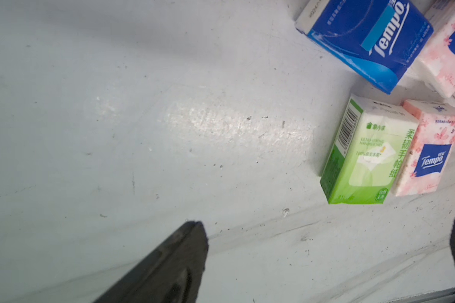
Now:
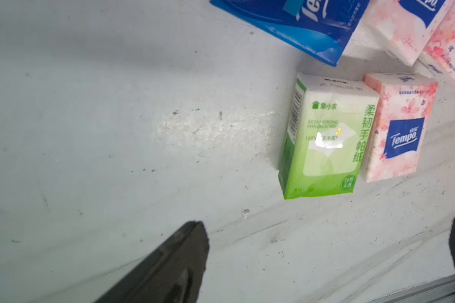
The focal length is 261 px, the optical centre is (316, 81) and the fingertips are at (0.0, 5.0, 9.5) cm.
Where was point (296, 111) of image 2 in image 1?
[349, 128]
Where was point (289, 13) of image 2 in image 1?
[364, 49]
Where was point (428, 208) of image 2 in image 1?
[435, 225]
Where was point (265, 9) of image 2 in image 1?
[348, 44]
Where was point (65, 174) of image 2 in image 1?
[153, 162]
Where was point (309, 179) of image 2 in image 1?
[352, 189]
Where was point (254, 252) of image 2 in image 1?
[286, 247]
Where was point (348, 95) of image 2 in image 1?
[395, 120]
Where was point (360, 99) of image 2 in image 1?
[404, 124]
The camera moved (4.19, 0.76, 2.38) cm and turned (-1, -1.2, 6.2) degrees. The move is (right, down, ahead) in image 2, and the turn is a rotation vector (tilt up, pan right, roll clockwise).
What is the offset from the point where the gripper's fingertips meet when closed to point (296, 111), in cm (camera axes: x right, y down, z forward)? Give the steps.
Match in image 1: (349, 128)
Lens distortion: small
Corrected for the turn = (349, 128) rotated by (1, 1.2, -6.2) degrees = (359, 119)
Shift in x = 359 - 296 = 63 px
Pixels from centre = 359 - 316 = 43 px
Depth = (focal length * move right - pixels from centre * move ahead) / shift = (261 * 4.19 - 43 * 2.38) / 63 = (1093.59 - 102.34) / 63 = 991.25 / 63 = 15.7 cm
Right of the camera = (x - centre x) * depth / focal length = (296 - 316) * 15.7 / 261 = -1.2 cm
Down from the camera = (y - centre y) * depth / focal length = (111 - 81) * 15.7 / 261 = 1.8 cm
Offset = (right, down, depth) - fingertips = (-1.2, 1.8, 15.7) - (0.0, 5.0, 9.5) = (-1.2, -3.2, 6.2) cm
Between the fingers? no
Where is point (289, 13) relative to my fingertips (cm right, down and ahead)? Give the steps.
Match in image 1: (364, 49)
Lens distortion: small
Corrected for the turn = (364, 49) rotated by (1, 1.2, -6.2) degrees = (366, 39)
Shift in x = 366 - 289 = 77 px
Pixels from centre = 366 - 316 = 50 px
Depth = (focal length * move right - pixels from centre * move ahead) / shift = (261 * 4.19 - 50 * 2.38) / 77 = (1093.59 - 119) / 77 = 974.59 / 77 = 12.7 cm
Right of the camera ≈ -1.3 cm
Down from the camera ≈ -3.1 cm
Offset = (right, down, depth) - fingertips = (-1.3, -3.1, 12.7) - (0.0, 5.0, 9.5) = (-1.3, -8.1, 3.2) cm
Between the fingers? no
